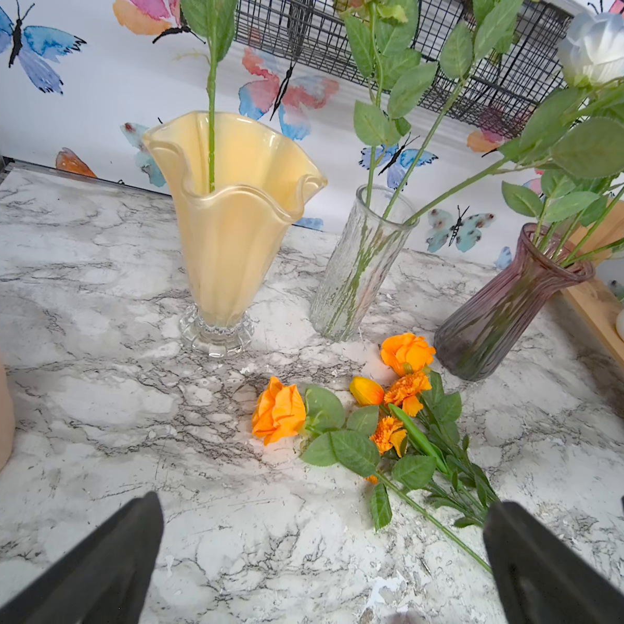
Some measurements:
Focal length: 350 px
The orange rose at (281, 412) lies ahead of the gripper tips, along the gripper axis, by 0.215m.
The displacement from the fingertips to the yellow ruffled vase at (235, 222) in the end-effector frame is 0.068m to the left, 0.026m up and 0.216m forward.
The arm's lateral step to align the jaws with the orange tulip at (367, 391) is 0.055m to the right.
The lateral move that lines the hand up with the green stem at (385, 479) is 0.068m to the right.
In the pointing direction, the distance still to close between the jaws and the green stem at (385, 479) is 0.200m.
The forward distance from the fingertips along the gripper's pointing direction to the orange tulip at (367, 391) is 0.280m.
The orange rose at (281, 412) is positioned to the gripper's left.
